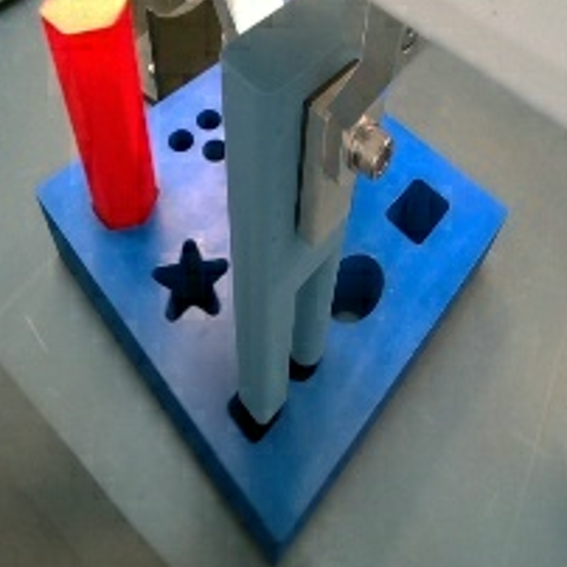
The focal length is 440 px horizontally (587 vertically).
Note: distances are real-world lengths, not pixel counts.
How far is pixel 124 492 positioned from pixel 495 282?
0.933ft

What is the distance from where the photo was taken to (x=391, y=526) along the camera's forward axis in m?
0.26

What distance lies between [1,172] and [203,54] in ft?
0.65

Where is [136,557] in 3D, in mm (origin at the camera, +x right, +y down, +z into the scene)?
(-76, 105, 222)

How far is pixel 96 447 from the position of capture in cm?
26.0

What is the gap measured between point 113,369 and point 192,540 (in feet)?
0.32

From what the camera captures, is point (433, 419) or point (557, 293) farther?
point (557, 293)

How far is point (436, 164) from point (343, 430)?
0.17 metres

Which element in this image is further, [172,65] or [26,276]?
[172,65]

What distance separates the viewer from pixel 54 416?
0.873 feet

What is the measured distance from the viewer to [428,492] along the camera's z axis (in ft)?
0.87

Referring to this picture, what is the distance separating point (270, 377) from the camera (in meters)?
0.20

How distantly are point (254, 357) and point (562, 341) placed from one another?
0.25 meters

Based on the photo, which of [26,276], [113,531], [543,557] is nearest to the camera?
[113,531]

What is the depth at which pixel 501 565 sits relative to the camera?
0.821ft

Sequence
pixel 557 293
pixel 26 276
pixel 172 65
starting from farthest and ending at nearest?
pixel 172 65 → pixel 557 293 → pixel 26 276

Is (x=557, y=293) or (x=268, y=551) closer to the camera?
(x=268, y=551)

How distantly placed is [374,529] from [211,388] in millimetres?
112

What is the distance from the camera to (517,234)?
0.37m

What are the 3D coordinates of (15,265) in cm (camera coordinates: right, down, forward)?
(-19.8, -1.0, 31.5)

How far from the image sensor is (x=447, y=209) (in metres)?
0.31

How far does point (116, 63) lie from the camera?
0.690ft

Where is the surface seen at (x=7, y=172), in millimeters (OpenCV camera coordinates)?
(-232, -70, 355)
